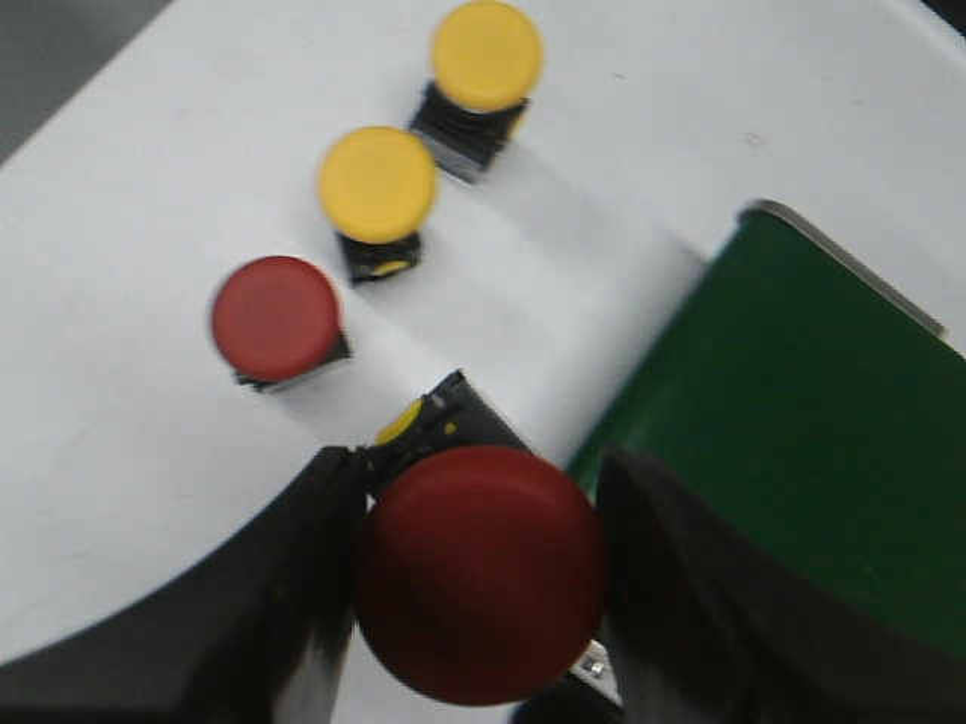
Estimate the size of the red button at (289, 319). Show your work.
Real size ≈ 3.7 cm
Opposite edges: (212, 319), (338, 319)
Apparent size = 338 − 212 = 126 px
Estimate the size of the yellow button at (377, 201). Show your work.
Real size ≈ 3.8 cm
Opposite edges: (377, 127), (377, 243)
Apparent size = 243 − 127 = 116 px
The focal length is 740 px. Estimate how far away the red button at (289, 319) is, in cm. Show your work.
Distance from the camera = focal length × real size ÷ apparent size = 740 × 3.7 ÷ 126 = 21.7 cm
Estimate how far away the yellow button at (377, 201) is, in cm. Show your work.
Distance from the camera = focal length × real size ÷ apparent size = 740 × 3.8 ÷ 116 = 24.2 cm
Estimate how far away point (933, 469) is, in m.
0.252
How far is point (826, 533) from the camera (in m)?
0.244
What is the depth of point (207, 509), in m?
0.283
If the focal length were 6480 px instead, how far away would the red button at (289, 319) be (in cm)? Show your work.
Distance from the camera = focal length × real size ÷ apparent size = 6480 × 3.7 ÷ 126 = 190.3 cm
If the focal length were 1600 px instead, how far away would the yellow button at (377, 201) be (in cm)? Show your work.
Distance from the camera = focal length × real size ÷ apparent size = 1600 × 3.8 ÷ 116 = 52.4 cm
